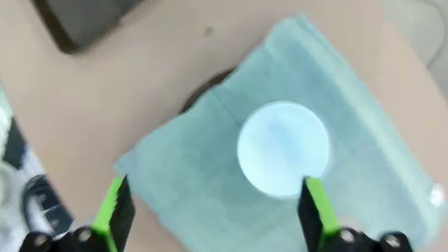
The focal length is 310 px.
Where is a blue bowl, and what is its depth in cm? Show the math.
Pixel: (283, 149)
Endpoints: (246, 178), (318, 118)
Apparent size = √((318 - 246)² + (178 - 118)²) = 94 px
Physical size ≈ 11.5 cm
Depth = focal length × physical size / apparent size = 310 × 11.5 / 94 = 37.9 cm
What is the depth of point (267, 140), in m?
0.367
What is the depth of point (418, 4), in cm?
125.1
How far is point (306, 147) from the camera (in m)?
0.363
